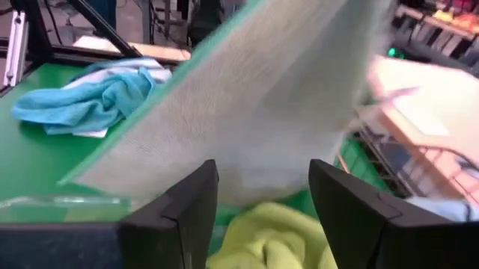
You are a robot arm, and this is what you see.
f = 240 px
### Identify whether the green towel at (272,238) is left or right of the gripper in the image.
right

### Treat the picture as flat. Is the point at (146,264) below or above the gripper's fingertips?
below

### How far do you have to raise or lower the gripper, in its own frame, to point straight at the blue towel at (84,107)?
down 0.048 meters

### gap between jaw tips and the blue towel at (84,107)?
0.422 meters

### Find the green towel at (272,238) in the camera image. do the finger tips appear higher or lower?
higher

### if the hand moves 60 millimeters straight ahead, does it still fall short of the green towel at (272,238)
yep

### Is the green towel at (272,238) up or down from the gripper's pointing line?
down

